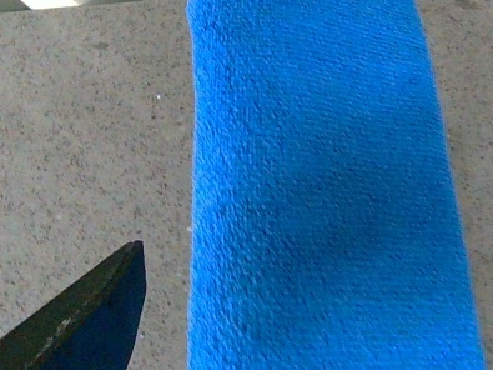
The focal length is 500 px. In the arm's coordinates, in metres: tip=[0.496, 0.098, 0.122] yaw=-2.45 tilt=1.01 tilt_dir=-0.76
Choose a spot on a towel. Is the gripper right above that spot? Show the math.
Towel: at (322, 165)
Where the gripper would land: (358, 313)
Offset right in the image: about -0.009 m
Offset up in the image: about 0.048 m
Image right, in the arm's axes = (cos(yaw), sin(yaw)) = (cos(-2.45), sin(-2.45)) = (-0.770, -0.638)
Image up, in the arm's axes = (-sin(yaw), cos(yaw)) = (0.638, -0.770)
Move = offset right * image right + offset up * image up = -0.009 * (-0.770, -0.638) + 0.048 * (0.638, -0.770) = (0.038, -0.031) m
Target = tip + move = (0.496, 0.098) + (0.038, -0.031) = (0.534, 0.067) m
Length of the move = sqrt(0.038^2 + (-0.031)^2) = 0.049 m
Lined up (within 0.02 m)? 0.049 >= 0.02, so no
